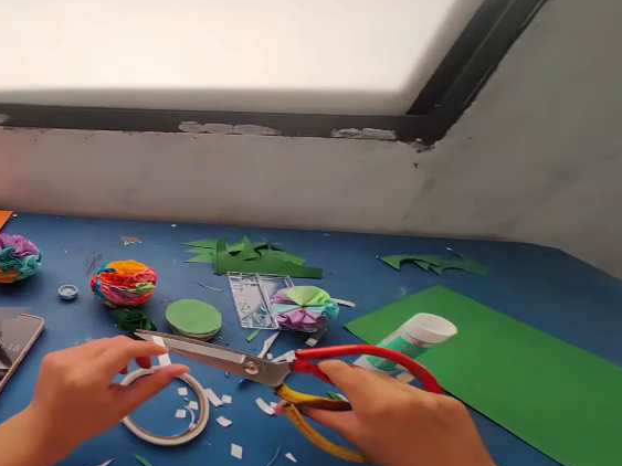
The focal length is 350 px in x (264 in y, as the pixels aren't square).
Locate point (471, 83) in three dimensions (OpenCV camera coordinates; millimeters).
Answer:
(182, -260, 686)

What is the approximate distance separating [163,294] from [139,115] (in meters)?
0.375

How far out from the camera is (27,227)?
1.593 ft

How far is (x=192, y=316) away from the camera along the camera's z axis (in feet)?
1.289

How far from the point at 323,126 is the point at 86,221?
0.427 metres

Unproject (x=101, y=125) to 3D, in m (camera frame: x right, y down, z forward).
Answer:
(-0.300, -0.240, 0.514)

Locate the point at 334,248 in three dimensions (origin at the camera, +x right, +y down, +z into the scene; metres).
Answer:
(0.036, 0.034, 0.691)

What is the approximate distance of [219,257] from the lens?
1.730ft

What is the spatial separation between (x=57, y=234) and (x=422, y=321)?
0.497 m

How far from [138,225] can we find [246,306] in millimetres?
294

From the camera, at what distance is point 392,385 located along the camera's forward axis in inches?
11.71

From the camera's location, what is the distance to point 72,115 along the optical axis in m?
0.491

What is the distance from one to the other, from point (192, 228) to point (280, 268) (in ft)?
0.621

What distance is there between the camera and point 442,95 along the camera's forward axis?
27.00 inches

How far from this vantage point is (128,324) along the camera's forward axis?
336mm

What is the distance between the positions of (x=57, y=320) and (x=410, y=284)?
50.8 cm

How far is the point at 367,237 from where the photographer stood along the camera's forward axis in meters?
0.787

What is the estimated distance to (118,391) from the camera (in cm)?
20.0
